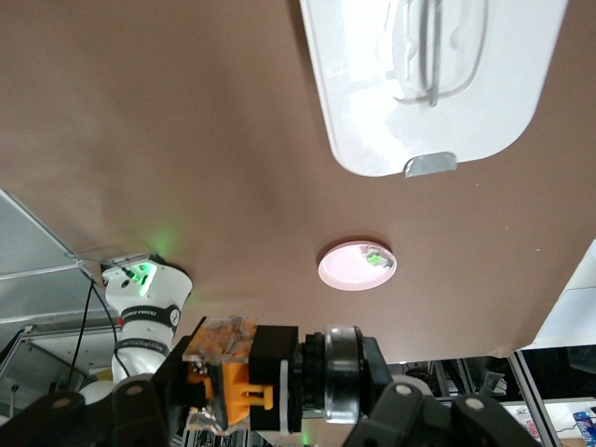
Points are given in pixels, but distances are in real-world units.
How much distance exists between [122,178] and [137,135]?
110mm

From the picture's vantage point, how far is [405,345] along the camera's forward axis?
119.6 cm

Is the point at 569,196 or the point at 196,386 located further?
the point at 569,196

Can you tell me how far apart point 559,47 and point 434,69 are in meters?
0.272

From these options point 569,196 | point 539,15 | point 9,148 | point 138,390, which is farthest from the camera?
point 569,196

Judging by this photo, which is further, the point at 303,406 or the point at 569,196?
the point at 569,196

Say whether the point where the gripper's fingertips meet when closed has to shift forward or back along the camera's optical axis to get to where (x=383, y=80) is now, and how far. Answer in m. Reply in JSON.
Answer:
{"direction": "forward", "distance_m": 0.216}

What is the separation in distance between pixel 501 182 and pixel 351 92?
0.440 meters

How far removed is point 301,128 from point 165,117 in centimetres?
22.0

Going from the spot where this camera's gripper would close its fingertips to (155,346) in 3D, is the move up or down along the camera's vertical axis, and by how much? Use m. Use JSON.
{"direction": "down", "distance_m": 0.186}

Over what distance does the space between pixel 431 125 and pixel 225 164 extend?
1.206ft

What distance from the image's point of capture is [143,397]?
108mm

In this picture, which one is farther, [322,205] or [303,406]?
[322,205]

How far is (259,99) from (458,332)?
96.5cm

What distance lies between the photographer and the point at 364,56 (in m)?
0.363

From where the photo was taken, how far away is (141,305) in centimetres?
79.7

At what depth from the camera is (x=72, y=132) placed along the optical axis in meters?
0.599

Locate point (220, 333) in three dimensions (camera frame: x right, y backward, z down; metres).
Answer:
(-0.031, -0.139, 0.041)

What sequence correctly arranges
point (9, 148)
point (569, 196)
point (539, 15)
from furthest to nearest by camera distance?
1. point (569, 196)
2. point (9, 148)
3. point (539, 15)

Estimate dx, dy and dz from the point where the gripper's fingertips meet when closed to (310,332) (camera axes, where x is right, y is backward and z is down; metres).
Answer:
(0.041, -0.964, 0.267)

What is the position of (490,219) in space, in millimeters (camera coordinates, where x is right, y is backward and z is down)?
(397, -753, -17)

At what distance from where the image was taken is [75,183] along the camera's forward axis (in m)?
0.681

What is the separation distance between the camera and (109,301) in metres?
0.847

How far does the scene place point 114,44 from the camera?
49.7 cm

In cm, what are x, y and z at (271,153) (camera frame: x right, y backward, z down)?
(-5.1, -63.1, -13.0)

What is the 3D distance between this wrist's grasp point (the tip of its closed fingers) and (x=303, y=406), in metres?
0.040

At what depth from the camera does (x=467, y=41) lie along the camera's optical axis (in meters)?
0.352
